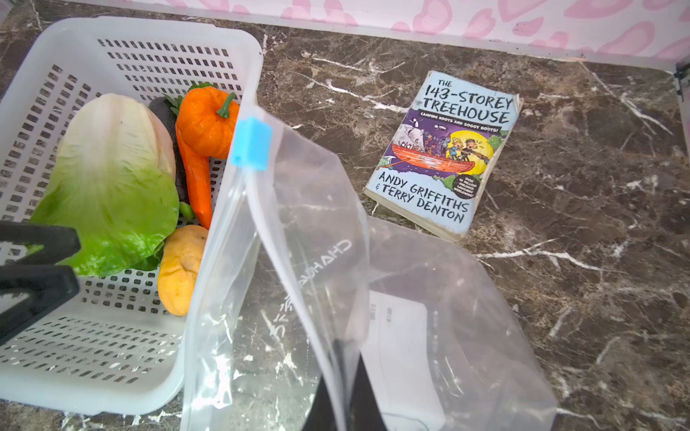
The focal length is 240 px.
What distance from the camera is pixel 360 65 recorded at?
381 mm

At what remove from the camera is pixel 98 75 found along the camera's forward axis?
1.033 feet

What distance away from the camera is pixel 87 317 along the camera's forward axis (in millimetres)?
292

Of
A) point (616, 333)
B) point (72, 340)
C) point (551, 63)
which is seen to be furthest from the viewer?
point (551, 63)

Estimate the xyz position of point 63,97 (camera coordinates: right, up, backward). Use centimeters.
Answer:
(-33.7, 13.5, -29.1)

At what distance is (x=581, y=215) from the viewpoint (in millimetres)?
314

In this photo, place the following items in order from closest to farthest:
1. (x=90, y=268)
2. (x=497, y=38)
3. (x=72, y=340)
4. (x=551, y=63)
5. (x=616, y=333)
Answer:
1. (x=90, y=268)
2. (x=72, y=340)
3. (x=616, y=333)
4. (x=551, y=63)
5. (x=497, y=38)

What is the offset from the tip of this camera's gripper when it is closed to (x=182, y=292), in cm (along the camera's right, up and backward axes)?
(-16.0, -2.1, -14.9)

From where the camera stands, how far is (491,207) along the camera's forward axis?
0.319 metres

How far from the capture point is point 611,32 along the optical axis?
365 millimetres

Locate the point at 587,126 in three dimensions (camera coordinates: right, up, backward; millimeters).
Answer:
(348, 120, -344)

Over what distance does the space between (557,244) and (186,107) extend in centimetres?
47.3

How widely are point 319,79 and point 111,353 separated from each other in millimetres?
402

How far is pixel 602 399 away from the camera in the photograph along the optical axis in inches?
10.47

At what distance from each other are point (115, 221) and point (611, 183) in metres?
0.577

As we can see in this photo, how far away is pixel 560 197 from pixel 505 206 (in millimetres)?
74

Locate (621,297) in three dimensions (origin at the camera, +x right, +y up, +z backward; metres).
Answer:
(0.335, -0.091, -0.290)

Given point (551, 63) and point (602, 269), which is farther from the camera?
point (551, 63)

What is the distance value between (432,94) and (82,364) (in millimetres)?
474

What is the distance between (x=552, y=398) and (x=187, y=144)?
1.638ft

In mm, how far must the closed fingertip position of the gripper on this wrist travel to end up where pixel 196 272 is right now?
216

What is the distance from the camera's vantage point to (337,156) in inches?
13.47

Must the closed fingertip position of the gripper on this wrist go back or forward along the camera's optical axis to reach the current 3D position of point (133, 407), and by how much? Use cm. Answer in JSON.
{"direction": "forward", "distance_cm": 9.0}

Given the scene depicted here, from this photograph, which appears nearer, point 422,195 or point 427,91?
point 422,195

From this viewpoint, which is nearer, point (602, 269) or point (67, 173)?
point (67, 173)

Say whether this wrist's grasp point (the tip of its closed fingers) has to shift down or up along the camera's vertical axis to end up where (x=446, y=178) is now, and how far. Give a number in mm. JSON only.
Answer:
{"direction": "up", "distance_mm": 95}

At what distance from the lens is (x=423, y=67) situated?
376 mm
